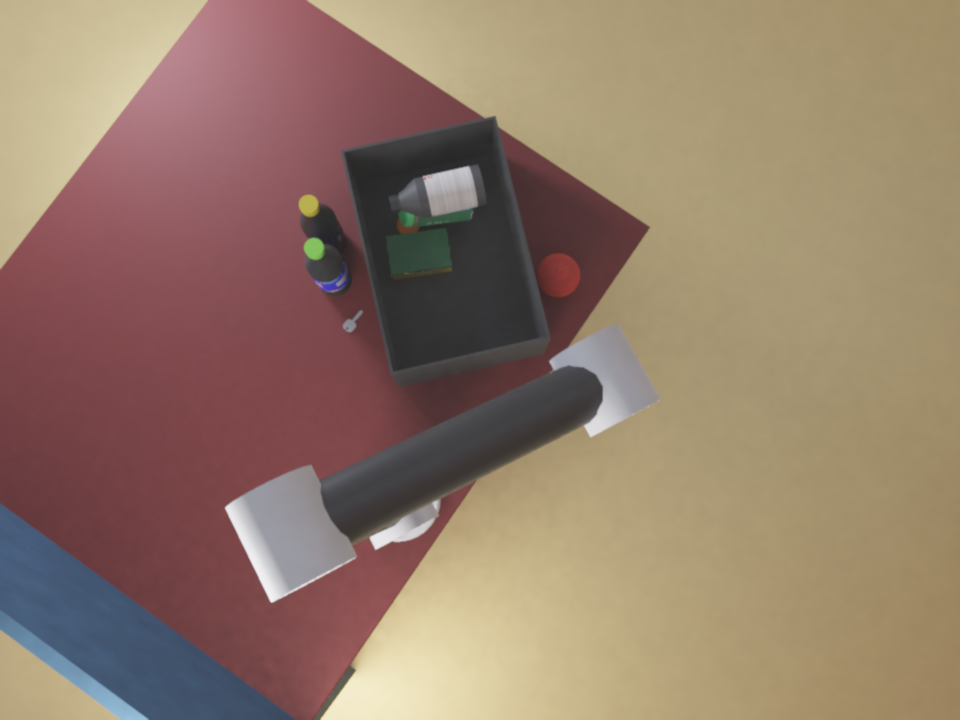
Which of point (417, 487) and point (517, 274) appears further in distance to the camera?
point (517, 274)

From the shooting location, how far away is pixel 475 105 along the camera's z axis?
247.7 centimetres

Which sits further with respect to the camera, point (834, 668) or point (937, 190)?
point (937, 190)

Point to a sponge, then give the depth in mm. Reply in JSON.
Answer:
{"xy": [419, 253], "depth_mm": 1753}

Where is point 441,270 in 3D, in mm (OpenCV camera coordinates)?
(-68, -157, 1771)

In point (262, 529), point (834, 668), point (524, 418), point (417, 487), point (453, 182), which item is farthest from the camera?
point (834, 668)

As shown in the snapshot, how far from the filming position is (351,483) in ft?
3.822

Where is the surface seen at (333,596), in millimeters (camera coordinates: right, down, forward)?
(-249, 402, 1714)

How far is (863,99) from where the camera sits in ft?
8.131

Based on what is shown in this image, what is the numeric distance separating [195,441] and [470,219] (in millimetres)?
620

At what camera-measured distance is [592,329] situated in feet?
7.871

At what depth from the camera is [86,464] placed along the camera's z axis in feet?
5.726

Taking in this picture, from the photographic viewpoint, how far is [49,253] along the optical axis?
1797 mm

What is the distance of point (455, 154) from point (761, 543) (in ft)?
3.884

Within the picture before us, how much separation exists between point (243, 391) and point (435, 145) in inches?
21.29

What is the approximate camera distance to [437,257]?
68.99 inches

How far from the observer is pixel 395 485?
46.42 inches

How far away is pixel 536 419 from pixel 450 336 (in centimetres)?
52.4
